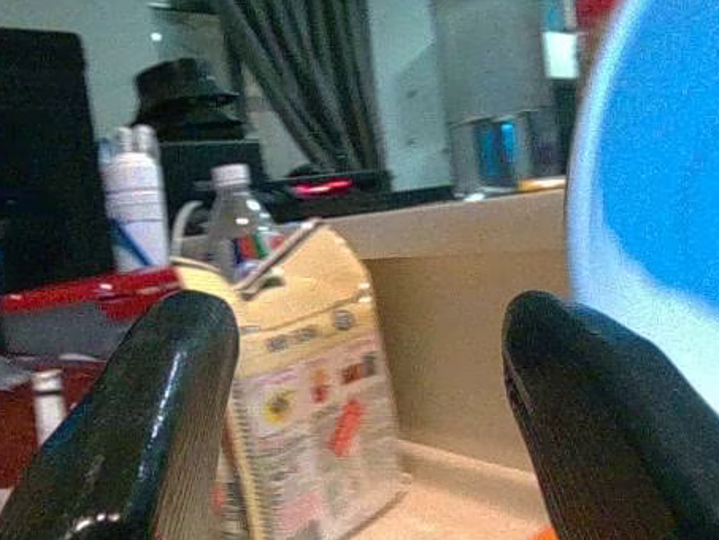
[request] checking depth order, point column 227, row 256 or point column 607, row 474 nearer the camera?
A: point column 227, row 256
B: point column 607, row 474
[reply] B: point column 607, row 474
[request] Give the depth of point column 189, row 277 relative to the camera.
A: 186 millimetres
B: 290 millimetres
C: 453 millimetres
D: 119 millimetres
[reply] C: 453 millimetres
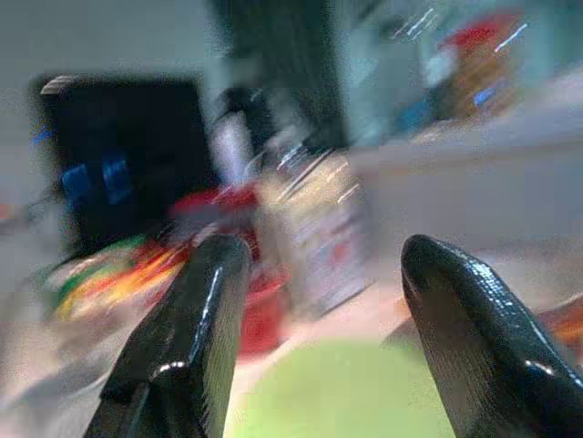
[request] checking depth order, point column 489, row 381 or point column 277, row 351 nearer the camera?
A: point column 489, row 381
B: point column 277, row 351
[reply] A: point column 489, row 381
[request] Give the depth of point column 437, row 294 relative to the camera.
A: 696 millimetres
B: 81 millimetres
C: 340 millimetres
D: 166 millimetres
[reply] B: 81 millimetres
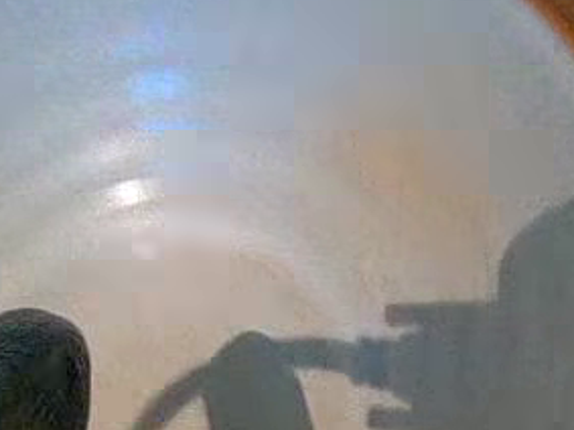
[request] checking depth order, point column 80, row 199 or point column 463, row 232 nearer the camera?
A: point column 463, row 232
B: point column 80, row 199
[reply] A: point column 463, row 232
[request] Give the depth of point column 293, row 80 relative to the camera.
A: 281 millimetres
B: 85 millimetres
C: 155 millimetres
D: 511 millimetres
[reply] C: 155 millimetres
